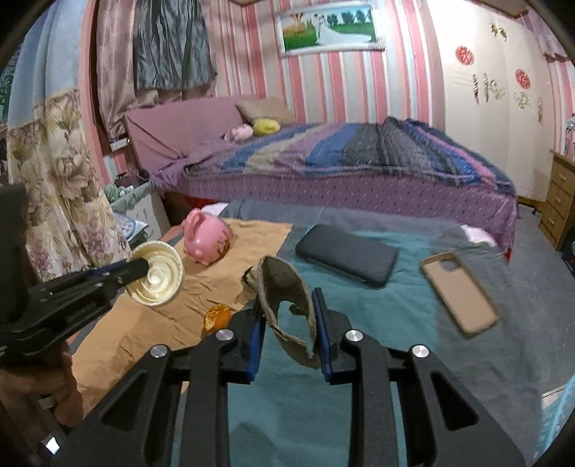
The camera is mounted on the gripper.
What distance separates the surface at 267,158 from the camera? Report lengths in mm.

It's about 1027 mm away.

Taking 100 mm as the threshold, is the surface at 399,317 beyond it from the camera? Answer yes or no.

yes

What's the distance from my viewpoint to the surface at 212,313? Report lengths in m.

Somewhere near 0.25 m.

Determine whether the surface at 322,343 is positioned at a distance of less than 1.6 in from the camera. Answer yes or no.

no

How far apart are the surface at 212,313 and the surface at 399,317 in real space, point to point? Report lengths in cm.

approx 23 cm

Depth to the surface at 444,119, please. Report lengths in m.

Depth: 1.49 m.

